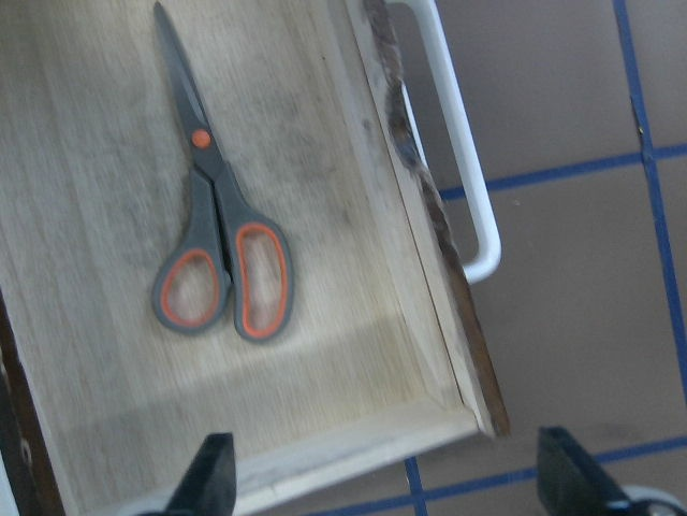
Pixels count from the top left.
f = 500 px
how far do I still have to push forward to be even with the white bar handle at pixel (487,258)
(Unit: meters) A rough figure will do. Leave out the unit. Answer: 0.12
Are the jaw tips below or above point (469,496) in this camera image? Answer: above
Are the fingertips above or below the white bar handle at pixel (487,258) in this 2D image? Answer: below
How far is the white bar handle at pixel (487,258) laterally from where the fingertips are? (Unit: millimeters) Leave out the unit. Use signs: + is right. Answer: 65
